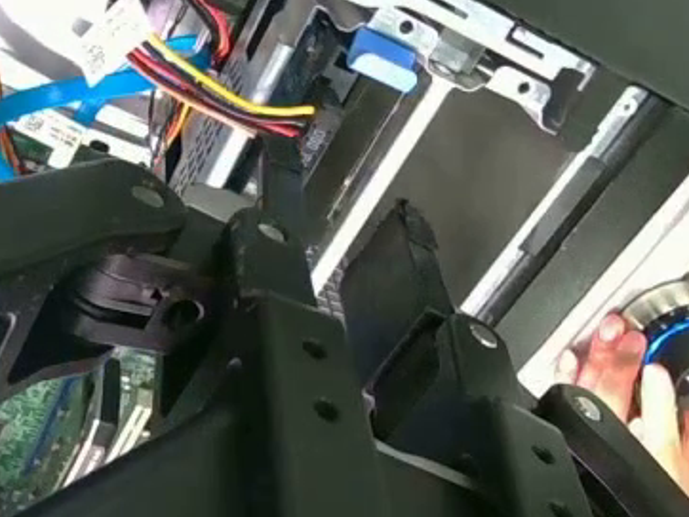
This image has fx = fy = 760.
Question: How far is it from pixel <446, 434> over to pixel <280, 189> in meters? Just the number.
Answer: 0.053

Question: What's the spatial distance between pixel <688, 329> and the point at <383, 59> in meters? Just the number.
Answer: 0.346

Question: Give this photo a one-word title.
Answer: Electronics

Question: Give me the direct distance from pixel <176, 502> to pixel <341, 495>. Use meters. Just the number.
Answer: 0.016

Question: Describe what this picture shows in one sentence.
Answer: A black robotic gripper reaches into an open computer case with coloured wires, a blue cable and a green circuit board, while a person's hand holds a round device with a glowing blue ring at the right.

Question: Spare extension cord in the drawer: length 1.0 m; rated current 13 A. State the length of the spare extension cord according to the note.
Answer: 1.0 m

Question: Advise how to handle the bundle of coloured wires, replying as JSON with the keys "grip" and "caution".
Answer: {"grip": "pinch the bundle gently, keeping all the wires together", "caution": "avoid tugging on the wires or snagging them on metal edges"}

